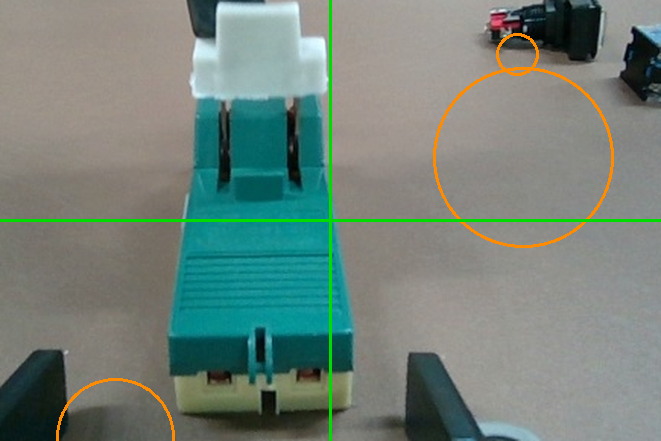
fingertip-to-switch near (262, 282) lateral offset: Right: 0.7 cm
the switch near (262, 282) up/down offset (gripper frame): Up: 3.5 cm
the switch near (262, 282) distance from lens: 14.7 cm
